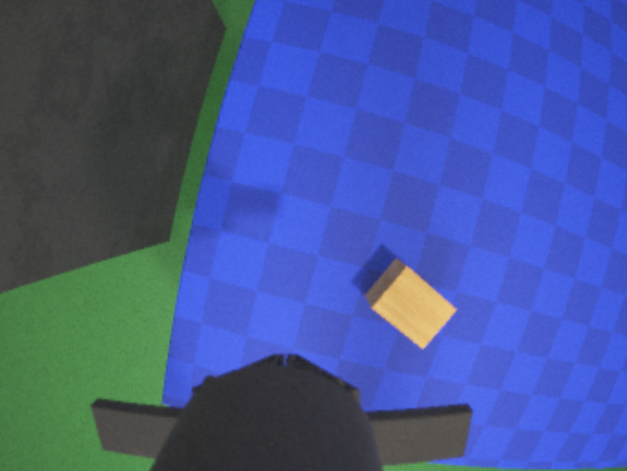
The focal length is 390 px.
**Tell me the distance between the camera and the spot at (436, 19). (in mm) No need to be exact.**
It's about 295 millimeters away.

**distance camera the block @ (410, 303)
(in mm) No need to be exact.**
Depth: 276 millimeters.

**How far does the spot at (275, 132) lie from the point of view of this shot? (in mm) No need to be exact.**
It's 304 millimeters away.

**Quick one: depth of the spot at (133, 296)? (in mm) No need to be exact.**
Around 1191 millimeters.

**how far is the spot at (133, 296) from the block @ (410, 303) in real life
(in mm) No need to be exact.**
Best guess: 1149 millimeters.

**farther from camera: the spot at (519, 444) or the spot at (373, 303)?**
Looks like the spot at (519, 444).

